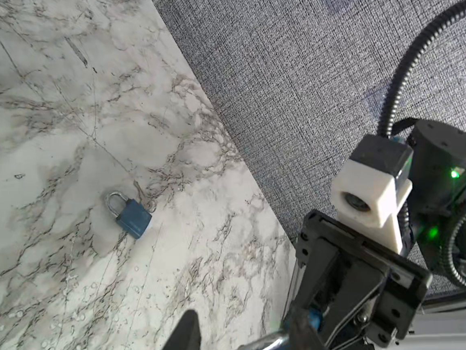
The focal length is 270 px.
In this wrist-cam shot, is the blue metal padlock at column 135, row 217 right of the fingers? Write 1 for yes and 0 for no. 0
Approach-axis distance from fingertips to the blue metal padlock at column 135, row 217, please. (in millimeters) 222
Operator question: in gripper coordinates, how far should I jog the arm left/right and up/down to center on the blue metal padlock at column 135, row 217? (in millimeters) left: 132, down: 118
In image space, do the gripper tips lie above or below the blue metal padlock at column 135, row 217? below
